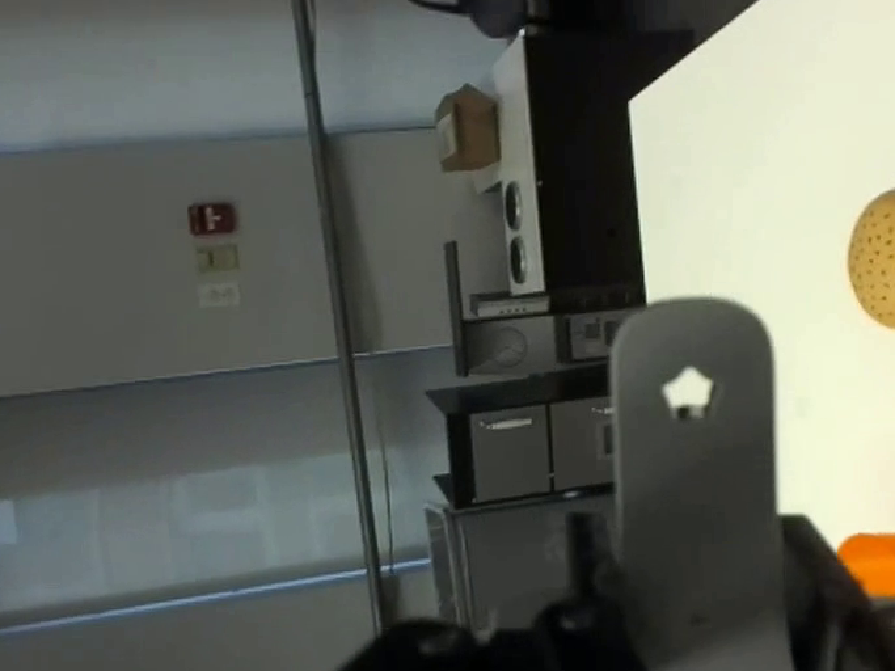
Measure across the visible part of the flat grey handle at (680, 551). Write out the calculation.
Actual size ~ 2.5 cm
Endpoints: (615, 562), (782, 535)
Size in the image = sqrt((782 - 615)**2 + (562 - 535)**2) = 169 px
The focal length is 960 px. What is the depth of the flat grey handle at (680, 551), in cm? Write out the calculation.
Distance from the camera = focal length * actual size / size in the image = 960 * 2.5 / 169 = 14.2 cm
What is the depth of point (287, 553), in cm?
327.5
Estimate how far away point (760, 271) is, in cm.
66.9
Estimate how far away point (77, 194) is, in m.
2.96
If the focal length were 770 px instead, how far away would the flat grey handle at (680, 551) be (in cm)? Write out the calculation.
Distance from the camera = focal length * actual size / size in the image = 770 * 2.5 / 169 = 11.4 cm
